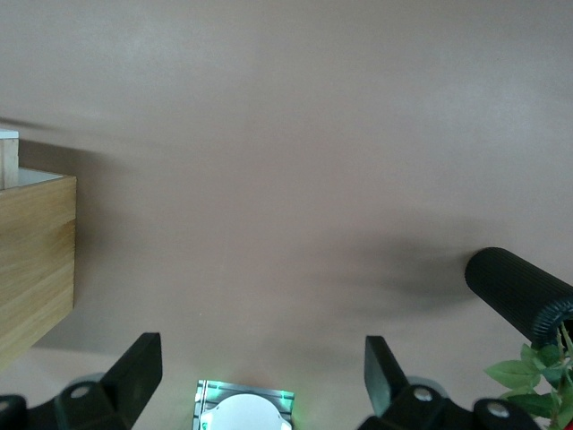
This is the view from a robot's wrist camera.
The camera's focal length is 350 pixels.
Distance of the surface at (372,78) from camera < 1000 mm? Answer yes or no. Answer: yes
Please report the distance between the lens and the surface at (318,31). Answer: 51.0 cm
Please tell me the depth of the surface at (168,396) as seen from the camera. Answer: 66.3 cm
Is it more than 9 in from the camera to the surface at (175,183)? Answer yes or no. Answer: yes
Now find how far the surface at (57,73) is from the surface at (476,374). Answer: 89.2 cm
